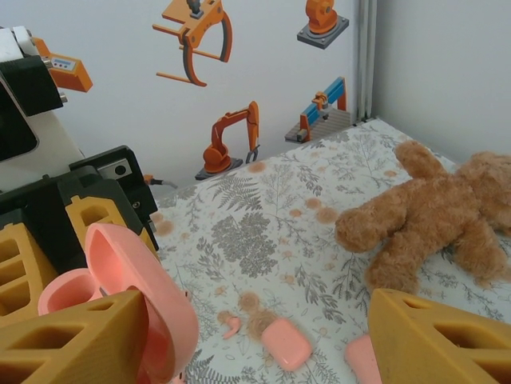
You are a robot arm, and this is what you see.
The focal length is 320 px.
If this photo were flipped vertically, would the teddy bear appear on the right or left side of the gripper? Right.
If you guide a person sharing the camera's view toward the teddy bear by clock directions, with 12 straight ahead, is it closer to 9 o'clock or 3 o'clock? 3 o'clock.
